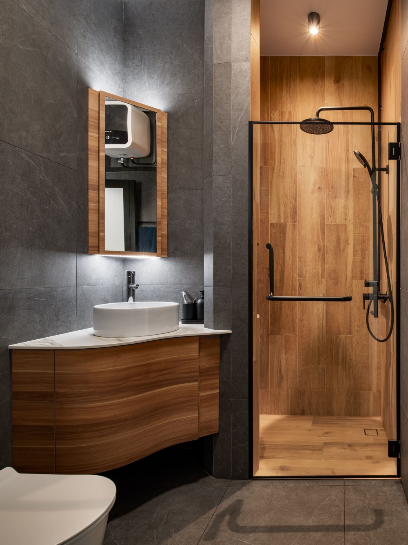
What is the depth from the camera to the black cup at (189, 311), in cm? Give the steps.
Edges: (188, 302), (188, 320)
True size across the view ≈ 11.3 cm
Size in pixels = 320 - 302 = 18 px
Focal length ≈ 400 px
Depth = focal length * true size / size in pixels = 400 * 11.3 / 18 = 251.1 cm
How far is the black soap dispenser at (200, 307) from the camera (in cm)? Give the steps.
Edges: (200, 290), (199, 320)
True size across the view ≈ 19.0 cm
Size in pixels = sqrt((200 - 199)^2 + (320 - 290)^2) = 30 px
Depth = focal length * true size / size in pixels = 400 * 19.0 / 30 = 253.3 cm
